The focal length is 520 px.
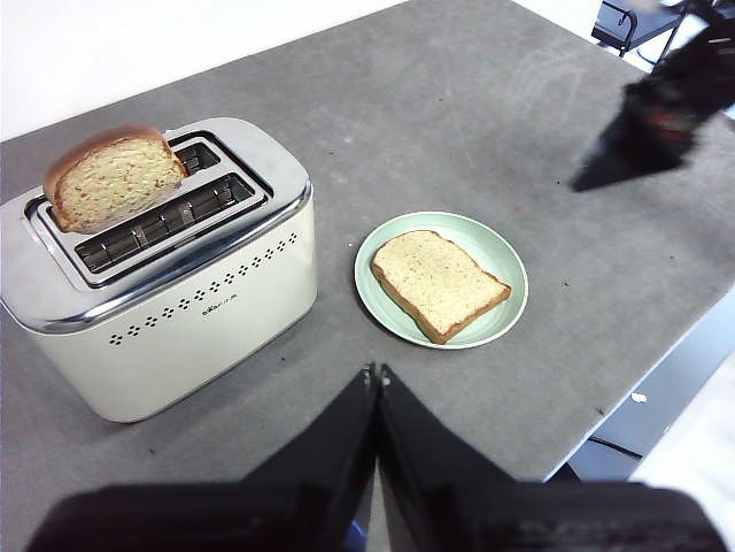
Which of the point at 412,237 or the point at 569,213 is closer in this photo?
the point at 412,237

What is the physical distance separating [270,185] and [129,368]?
0.614 feet

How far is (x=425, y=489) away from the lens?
0.240ft

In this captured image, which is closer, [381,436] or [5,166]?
[381,436]

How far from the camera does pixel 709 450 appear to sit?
51.0 centimetres

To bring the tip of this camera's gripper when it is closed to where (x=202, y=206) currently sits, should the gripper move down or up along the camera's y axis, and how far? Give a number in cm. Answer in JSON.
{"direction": "up", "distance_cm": 8.8}

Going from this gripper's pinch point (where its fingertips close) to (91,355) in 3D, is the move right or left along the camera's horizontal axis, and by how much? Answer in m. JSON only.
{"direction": "left", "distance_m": 0.209}

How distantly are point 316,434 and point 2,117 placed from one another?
0.841 metres

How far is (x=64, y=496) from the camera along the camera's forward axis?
17.97 inches

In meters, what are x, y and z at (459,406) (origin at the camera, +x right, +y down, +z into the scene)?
(0.084, 0.130, 0.524)

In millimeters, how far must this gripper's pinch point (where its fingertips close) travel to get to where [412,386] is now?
413

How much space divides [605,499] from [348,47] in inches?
38.99

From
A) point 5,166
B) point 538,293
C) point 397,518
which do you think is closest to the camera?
point 397,518

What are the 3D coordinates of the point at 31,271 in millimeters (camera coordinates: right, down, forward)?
(-248, -3, 377)

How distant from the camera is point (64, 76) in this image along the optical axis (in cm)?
74.1

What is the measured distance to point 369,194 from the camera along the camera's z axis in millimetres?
710

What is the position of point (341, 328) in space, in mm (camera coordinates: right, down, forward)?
(-38, 57, 574)

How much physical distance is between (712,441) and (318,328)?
413 mm

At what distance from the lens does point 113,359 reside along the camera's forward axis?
1.308ft

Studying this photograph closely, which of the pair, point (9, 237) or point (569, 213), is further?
point (569, 213)

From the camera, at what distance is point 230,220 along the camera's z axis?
421mm

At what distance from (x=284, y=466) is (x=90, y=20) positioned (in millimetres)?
829

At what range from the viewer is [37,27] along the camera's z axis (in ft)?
2.226

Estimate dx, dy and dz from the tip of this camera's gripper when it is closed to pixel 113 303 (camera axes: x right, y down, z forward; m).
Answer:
(-0.184, -0.008, 0.234)

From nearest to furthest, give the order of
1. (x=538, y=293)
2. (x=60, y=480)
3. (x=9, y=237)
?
(x=9, y=237)
(x=60, y=480)
(x=538, y=293)

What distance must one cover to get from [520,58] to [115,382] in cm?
85.3

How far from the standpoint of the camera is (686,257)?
669 mm
